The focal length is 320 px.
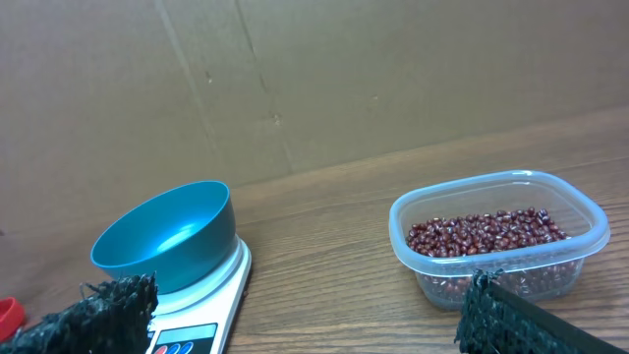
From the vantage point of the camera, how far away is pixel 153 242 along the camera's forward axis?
1.426 ft

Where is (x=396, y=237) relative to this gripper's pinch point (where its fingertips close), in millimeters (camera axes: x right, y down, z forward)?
(74, 19, 184)

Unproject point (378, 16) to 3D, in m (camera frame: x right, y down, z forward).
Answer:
(0.109, -0.260, 0.519)

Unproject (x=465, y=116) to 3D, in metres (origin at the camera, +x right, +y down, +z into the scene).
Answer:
(0.274, -0.105, 0.567)

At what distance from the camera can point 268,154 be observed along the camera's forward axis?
0.65 metres

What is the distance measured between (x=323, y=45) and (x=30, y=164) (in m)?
0.72

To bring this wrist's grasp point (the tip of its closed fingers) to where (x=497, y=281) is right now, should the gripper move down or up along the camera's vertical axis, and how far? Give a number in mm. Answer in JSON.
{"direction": "down", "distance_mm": 45}

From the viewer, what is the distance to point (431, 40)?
1.720 ft

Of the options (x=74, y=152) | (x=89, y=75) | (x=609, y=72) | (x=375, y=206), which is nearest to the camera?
(x=375, y=206)

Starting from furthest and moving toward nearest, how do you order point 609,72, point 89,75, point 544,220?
point 89,75
point 609,72
point 544,220

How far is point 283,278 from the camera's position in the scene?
0.38 metres

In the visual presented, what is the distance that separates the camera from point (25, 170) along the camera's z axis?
29.00 inches

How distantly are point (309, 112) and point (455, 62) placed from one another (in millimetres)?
265

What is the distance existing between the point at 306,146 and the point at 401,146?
0.18 metres

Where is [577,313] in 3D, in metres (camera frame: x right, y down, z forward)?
(0.210, 0.109, 0.250)

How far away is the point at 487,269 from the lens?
0.756 feet

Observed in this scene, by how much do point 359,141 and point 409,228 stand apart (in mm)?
305

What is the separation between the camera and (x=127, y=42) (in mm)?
586

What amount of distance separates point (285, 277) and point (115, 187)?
1.800ft

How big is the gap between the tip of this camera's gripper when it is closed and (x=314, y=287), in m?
0.28

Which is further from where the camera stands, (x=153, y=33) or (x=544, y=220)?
(x=153, y=33)

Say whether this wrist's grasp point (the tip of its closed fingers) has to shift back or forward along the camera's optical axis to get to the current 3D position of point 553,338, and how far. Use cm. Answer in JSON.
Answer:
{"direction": "back", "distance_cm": 3.3}

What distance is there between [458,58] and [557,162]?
8.75 inches

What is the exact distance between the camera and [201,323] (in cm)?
32.5

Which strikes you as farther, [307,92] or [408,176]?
[307,92]

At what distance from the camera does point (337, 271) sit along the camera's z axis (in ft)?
1.21

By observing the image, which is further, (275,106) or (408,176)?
(275,106)
